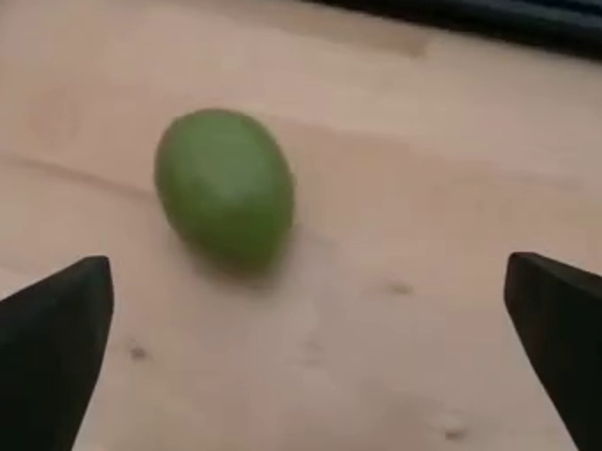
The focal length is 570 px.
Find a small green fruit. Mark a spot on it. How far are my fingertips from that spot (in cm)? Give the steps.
Where the fingertips would meet: pixel (305, 285), depth ≈ 11.0 cm
Small green fruit: pixel (226, 187), depth ≈ 18.4 cm
Forward = object depth − fingertip depth = 18.4 − 11.0 = 7.4 cm
Right of the fingertips ≈ -1.9 cm
Down from the fingertips ≈ -1.8 cm
Distance = √(forward² + right² + down²) = √(7.4² + (-1.9)² + (-1.8)²) = 7.8 cm
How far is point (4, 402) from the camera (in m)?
0.070
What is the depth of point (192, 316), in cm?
20.8
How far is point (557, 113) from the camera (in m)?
0.234
